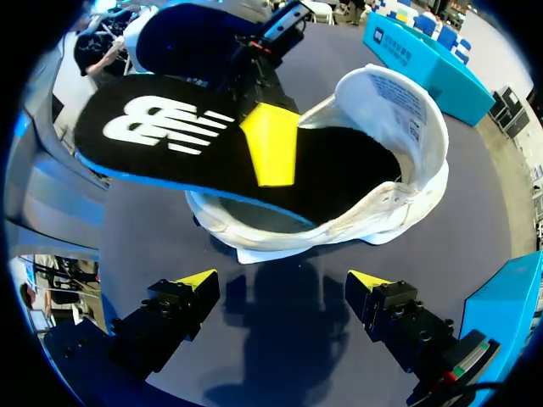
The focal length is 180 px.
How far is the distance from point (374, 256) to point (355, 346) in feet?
0.371

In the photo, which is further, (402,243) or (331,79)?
(331,79)

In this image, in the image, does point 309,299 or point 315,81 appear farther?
point 315,81

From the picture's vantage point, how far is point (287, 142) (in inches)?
3.25

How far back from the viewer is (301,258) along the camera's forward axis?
7.30 inches

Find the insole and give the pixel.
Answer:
(153, 127)

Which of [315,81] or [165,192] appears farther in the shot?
[315,81]

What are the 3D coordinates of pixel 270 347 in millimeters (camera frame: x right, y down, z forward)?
(-15, 156, 156)

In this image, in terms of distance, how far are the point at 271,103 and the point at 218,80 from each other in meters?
0.071

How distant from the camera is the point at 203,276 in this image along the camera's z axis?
8.7 cm

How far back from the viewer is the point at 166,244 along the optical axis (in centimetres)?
19.2

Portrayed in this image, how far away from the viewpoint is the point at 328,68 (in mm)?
287

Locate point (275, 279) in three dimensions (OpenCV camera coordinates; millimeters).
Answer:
(-9, 75, 180)

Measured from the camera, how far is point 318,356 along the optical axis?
5.90 inches

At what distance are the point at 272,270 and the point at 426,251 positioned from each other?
0.204 metres

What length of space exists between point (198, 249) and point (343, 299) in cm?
17.5

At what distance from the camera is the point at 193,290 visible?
7.1 centimetres

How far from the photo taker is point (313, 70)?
0.282 m
